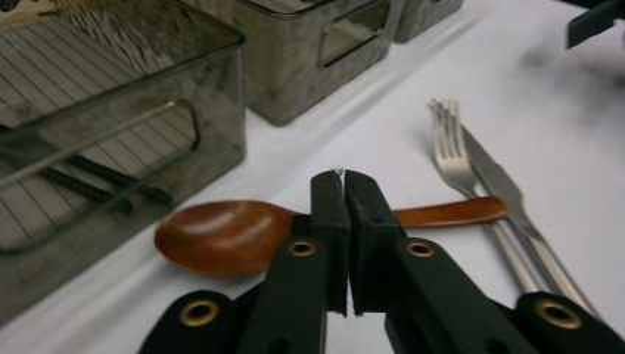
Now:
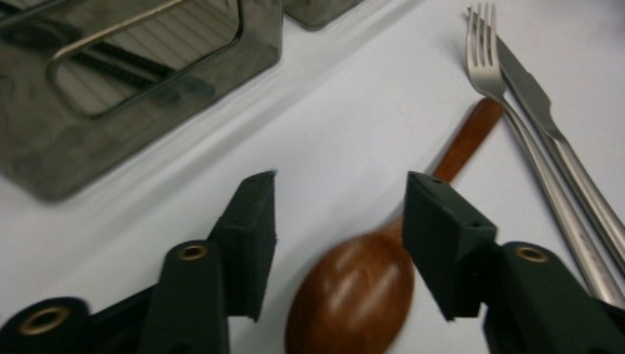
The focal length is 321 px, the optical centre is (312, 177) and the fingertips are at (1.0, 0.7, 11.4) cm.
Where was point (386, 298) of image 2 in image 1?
out of view
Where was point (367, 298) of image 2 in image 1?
out of view
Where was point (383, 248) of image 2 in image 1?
out of view
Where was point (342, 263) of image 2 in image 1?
out of view
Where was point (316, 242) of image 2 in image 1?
out of view
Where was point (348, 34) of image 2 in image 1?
[316, 129]
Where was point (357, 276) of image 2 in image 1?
out of view
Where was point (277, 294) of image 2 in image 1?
out of view
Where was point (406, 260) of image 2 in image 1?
out of view
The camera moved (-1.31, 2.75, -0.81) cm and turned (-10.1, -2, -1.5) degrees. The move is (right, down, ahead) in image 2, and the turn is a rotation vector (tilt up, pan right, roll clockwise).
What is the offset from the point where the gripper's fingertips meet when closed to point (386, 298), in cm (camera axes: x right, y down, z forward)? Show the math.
In image 1: out of view, so can't triangulate
Depth: about 12.4 cm
Right of the camera = (x - centre x) * depth / focal length = (386 - 312) * 12.4 / 321 = 2.9 cm
Down from the camera = (y - centre y) * depth / focal length = (298 - 177) * 12.4 / 321 = 4.7 cm
From the fingertips = (right, down, depth) - fingertips = (2.9, 4.7, 12.4) - (1.0, 0.7, 11.4) = (1.9, 4.0, 1.0) cm
Between the fingers? no
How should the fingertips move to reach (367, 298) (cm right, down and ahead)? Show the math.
In image 1: out of view, so can't triangulate
Depth: about 12.2 cm
Right of the camera = (x - centre x) * depth / focal length = (367 - 312) * 12.2 / 321 = 2.1 cm
Down from the camera = (y - centre y) * depth / focal length = (298 - 177) * 12.2 / 321 = 4.6 cm
From the fingertips = (right, down, depth) - fingertips = (2.1, 4.6, 12.2) - (1.0, 0.7, 11.4) = (1.1, 3.9, 0.8) cm
Between the fingers? no
